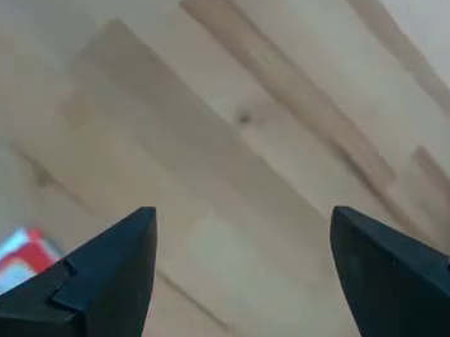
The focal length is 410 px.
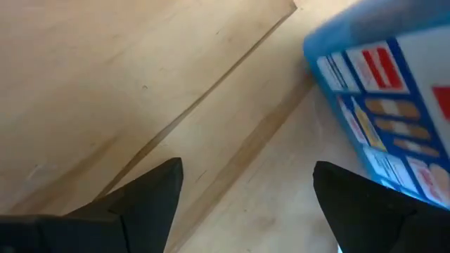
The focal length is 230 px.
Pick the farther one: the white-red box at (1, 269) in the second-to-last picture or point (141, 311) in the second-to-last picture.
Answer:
the white-red box at (1, 269) in the second-to-last picture
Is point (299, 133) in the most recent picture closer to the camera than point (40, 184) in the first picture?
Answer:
yes
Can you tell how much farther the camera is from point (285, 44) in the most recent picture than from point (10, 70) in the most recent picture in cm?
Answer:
5.3 centimetres
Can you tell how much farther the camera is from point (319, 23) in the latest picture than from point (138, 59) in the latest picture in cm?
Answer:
4.6 centimetres
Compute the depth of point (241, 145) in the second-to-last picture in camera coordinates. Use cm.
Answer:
25.6 centimetres
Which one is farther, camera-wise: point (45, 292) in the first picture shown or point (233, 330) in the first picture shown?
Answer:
point (233, 330) in the first picture shown
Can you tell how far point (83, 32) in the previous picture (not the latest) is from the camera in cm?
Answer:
22.1 centimetres
